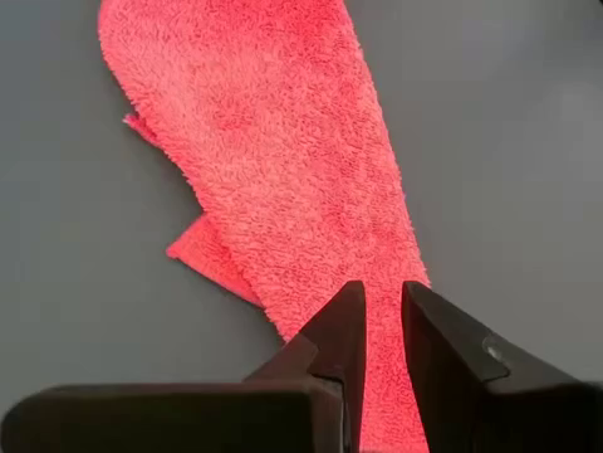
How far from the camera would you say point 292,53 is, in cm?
25.0 cm
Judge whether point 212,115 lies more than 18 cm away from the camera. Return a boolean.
True
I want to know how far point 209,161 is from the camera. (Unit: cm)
22.3 cm
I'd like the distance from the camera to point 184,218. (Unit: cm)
22.1 cm
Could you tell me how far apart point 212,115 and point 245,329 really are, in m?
0.117 m
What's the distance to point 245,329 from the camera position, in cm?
21.5 cm
